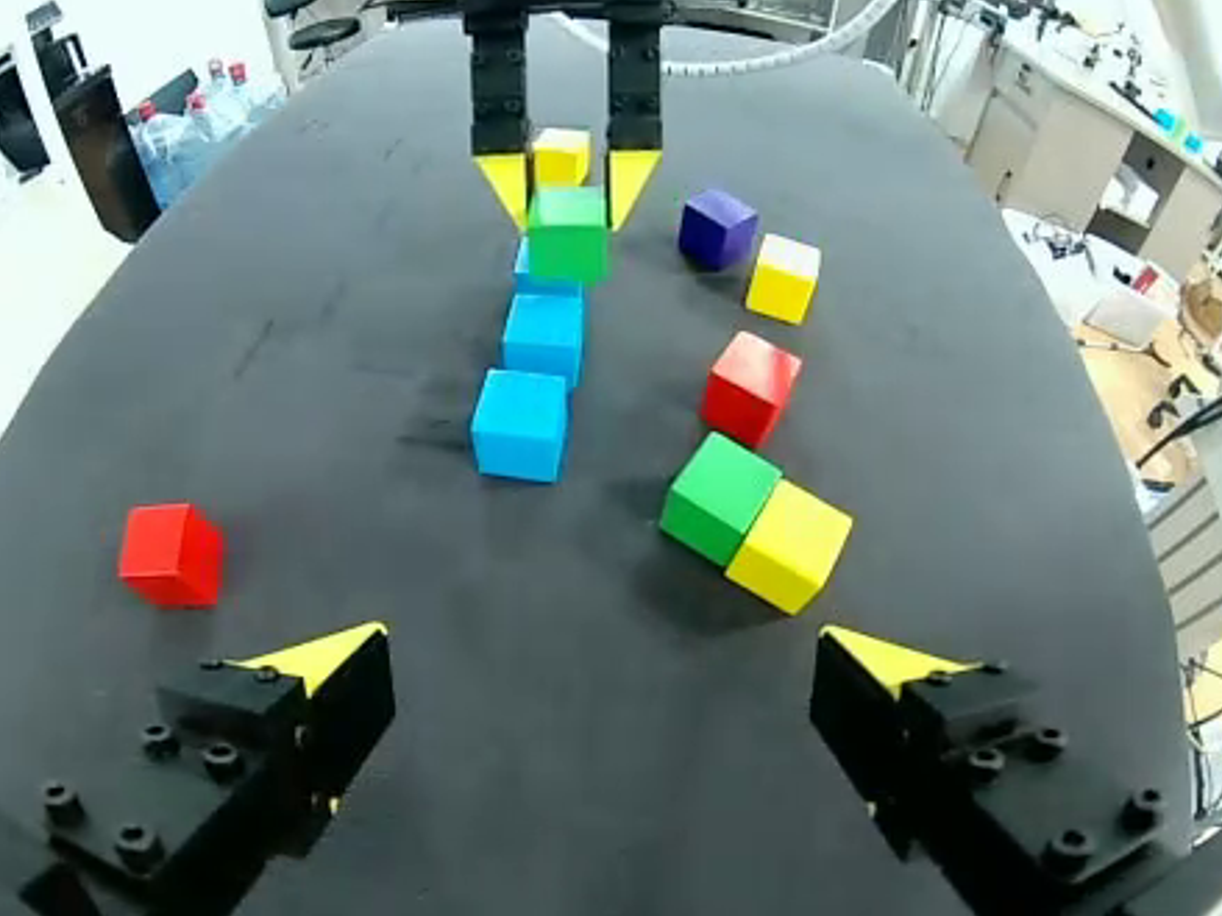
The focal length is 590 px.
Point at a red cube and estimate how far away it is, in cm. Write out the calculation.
Pixel: (755, 374)
Edge pixels: (714, 370), (782, 408)
Span in the image = √((782 − 714)² + (408 − 370)²) = 78 px
Real span ≈ 3.0 cm
Depth = focal length × real span / span in the image = 590 × 3.0 / 78 = 22.7 cm
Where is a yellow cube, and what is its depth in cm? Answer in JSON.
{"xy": [791, 547], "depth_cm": 18.3}
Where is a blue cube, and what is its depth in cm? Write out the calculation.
Pixel: (521, 410)
Edge pixels: (513, 476), (525, 373)
Span in the image = √((525 − 513)² + (476 − 373)²) = 104 px
Real span ≈ 3.9 cm
Depth = focal length × real span / span in the image = 590 × 3.9 / 104 = 22.1 cm
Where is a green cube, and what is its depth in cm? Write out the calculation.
Pixel: (725, 485)
Edge pixels: (687, 546), (746, 448)
Span in the image = √((746 − 687)² + (546 − 448)²) = 114 px
Real span ≈ 4.1 cm
Depth = focal length × real span / span in the image = 590 × 4.1 / 114 = 21.2 cm
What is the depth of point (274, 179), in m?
0.374
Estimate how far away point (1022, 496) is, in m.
0.230
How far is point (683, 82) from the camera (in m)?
0.499
